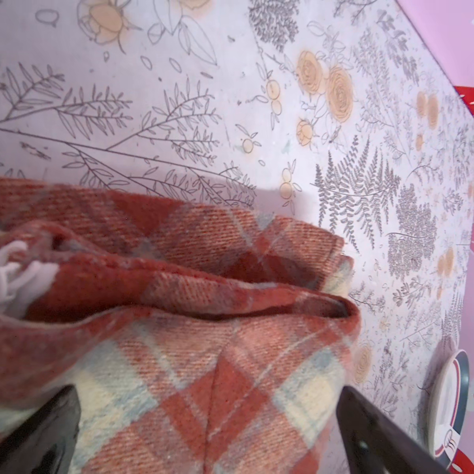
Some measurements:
Tell me the gap between the fingertips and the plaid cloth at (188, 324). (Unit: inches) Tell me briefly.

roughly 1.1 inches

